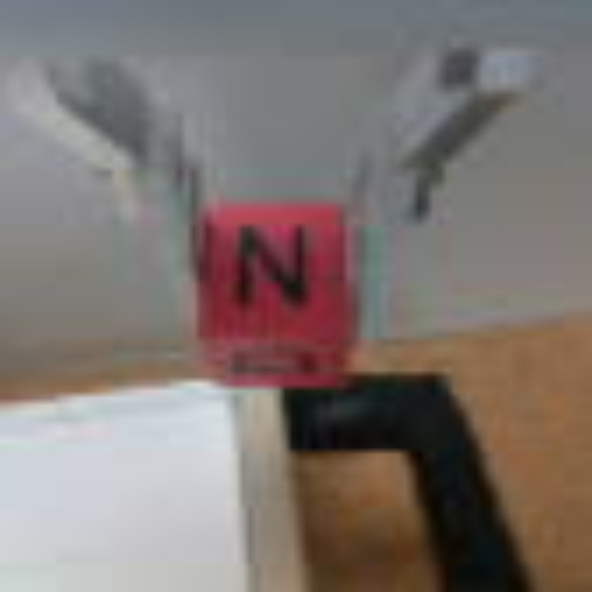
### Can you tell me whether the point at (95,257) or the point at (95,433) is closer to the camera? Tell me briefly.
The point at (95,433) is nearer.

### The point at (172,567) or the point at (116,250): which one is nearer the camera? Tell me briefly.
The point at (172,567).

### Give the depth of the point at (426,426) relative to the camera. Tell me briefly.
Somewhere near 30.5 centimetres.

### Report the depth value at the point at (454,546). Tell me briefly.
The camera is 27.5 centimetres from the point at (454,546).

